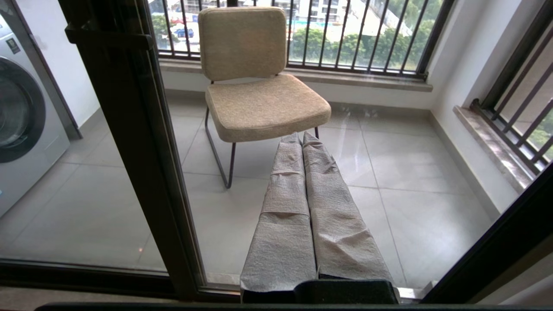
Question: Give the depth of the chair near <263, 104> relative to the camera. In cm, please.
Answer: The camera sees the chair near <263, 104> at a depth of 152.2 cm.

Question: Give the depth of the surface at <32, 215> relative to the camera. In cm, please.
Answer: The camera sees the surface at <32, 215> at a depth of 137.3 cm.

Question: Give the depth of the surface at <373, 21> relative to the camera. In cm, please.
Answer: The camera sees the surface at <373, 21> at a depth of 189.2 cm.

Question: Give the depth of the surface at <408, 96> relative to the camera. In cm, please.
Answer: The camera sees the surface at <408, 96> at a depth of 211.7 cm.

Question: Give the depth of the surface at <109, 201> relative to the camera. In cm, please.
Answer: The camera sees the surface at <109, 201> at a depth of 146.3 cm.

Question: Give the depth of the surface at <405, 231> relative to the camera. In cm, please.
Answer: The camera sees the surface at <405, 231> at a depth of 142.1 cm.

